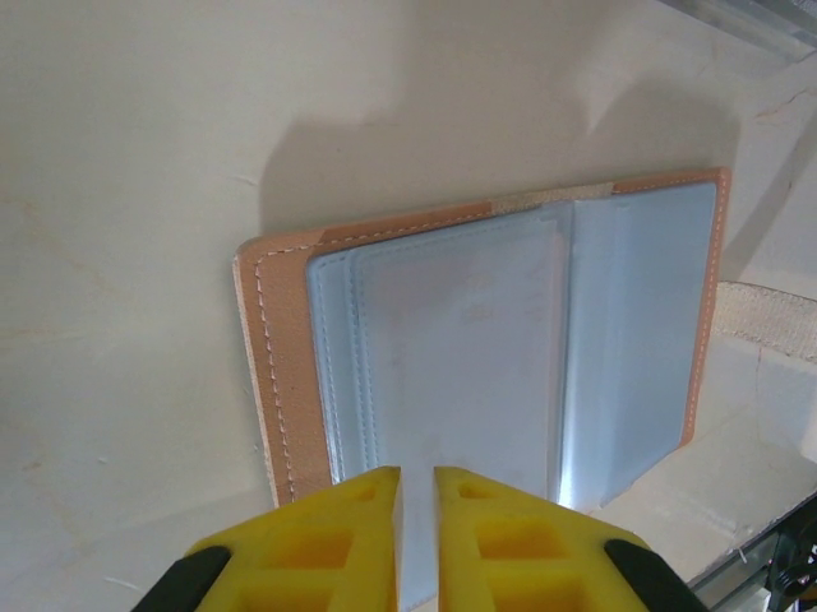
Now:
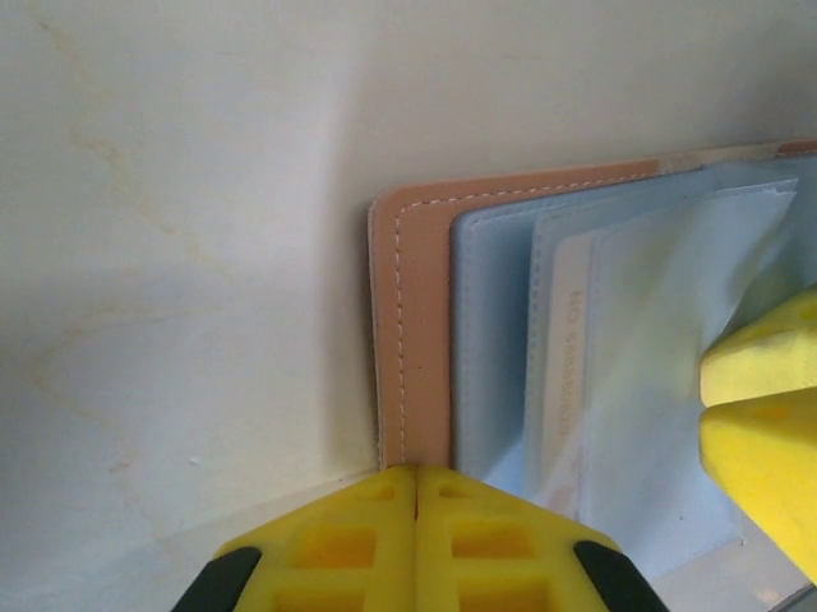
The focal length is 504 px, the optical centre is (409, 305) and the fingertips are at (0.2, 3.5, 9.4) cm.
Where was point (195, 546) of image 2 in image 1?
[104, 536]
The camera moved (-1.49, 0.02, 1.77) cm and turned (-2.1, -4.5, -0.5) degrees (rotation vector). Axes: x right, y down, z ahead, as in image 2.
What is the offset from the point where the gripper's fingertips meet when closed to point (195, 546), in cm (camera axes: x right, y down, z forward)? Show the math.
Match in image 1: (104, 536)
Lens distortion: small
With the camera's turn undone = (104, 536) rotated by (2.1, 4.5, 0.5) degrees = (158, 503)
Parallax in y = 503 − 546 = -43 px
Pixels from centre = 503 − 305 = 198 px
Depth = (focal length × move down − pixels from centre × move ahead) / parallax = (504 × 0.02 − 198 × 1.77) / (-43) = (10.08 − 350.46) / (-43) = -340.38 / (-43) = 7.9 cm
Right of the camera = (x − centre x) × depth / focal length = (195 − 409) × 7.9 / 504 = -3.4 cm
Down from the camera = (y − centre y) × depth / focal length = (546 − 305) × 7.9 / 504 = 3.8 cm
From the fingertips = (right, down, depth) − fingertips = (-3.4, 3.8, 7.9) − (0.2, 3.5, 9.4) = (-3.6, 0.3, -1.5) cm
Would closing now pinch that exact spot? maybe
